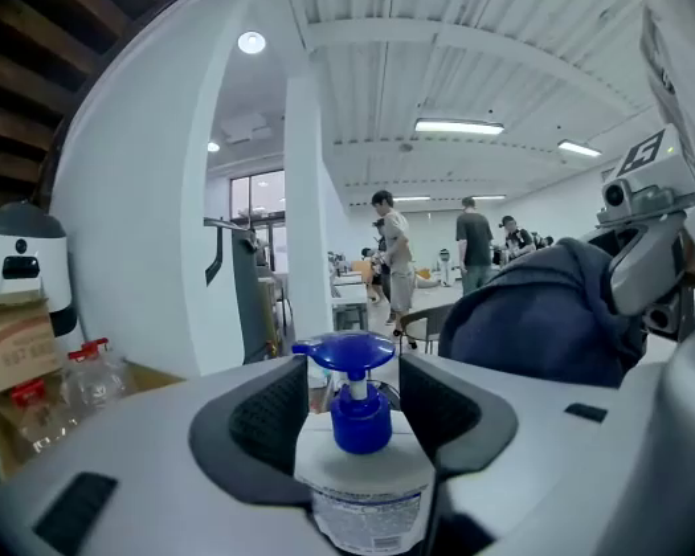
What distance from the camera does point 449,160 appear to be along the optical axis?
10.472ft

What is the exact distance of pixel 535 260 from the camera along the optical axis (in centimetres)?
8.4

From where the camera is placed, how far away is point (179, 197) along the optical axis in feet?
1.452

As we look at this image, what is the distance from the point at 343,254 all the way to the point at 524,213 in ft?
16.154

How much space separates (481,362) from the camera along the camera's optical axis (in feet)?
0.323

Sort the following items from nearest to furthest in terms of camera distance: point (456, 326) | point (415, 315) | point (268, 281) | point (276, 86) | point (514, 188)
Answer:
point (456, 326) < point (268, 281) < point (415, 315) < point (276, 86) < point (514, 188)

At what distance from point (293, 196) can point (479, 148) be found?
3.460 meters

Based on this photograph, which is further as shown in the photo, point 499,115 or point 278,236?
point 278,236

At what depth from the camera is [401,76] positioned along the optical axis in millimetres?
1389

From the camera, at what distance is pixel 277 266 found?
541.6 cm

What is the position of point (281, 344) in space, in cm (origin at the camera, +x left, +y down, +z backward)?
(54.3, 55.5, -158.7)

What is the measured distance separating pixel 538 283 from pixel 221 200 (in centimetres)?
750.6

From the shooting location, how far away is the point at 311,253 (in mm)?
1282

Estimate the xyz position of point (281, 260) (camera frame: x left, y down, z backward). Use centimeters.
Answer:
(183.4, -47.9, -538.4)

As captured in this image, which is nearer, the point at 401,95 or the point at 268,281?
the point at 268,281

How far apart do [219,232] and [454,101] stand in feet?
9.188

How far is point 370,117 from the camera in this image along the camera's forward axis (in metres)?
2.086

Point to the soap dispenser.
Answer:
(364, 485)
